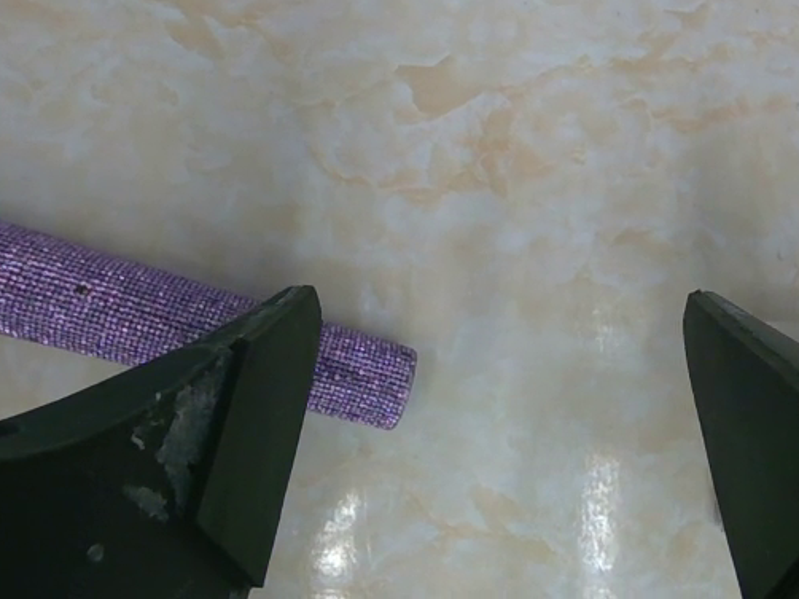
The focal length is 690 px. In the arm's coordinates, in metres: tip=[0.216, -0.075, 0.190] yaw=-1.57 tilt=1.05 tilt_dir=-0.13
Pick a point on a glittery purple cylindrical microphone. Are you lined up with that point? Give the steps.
Glittery purple cylindrical microphone: at (15, 282)
Going straight down, the gripper lands at: (406, 321)
Offset right in the image ≈ -0.148 m
Offset up in the image ≈ 0.012 m
Image right, in the arm's axes = (cos(yaw), sin(yaw)) = (cos(-1.57), sin(-1.57)) = (0.001, -1.000)
Image up, in the arm's axes = (-sin(yaw), cos(yaw)) = (1.000, 0.001)
Move = offset right × image right + offset up × image up = -0.148 × (0.001, -1.000) + 0.012 × (1.000, 0.001) = (0.012, 0.148) m
New position = tip + move = (0.216, -0.075) + (0.012, 0.148) = (0.228, 0.073) m
Length of the move = √(0.012² + 0.148²) = 0.148 m
Lined up (within 0.02 m)? 0.148 ≥ 0.02, so no
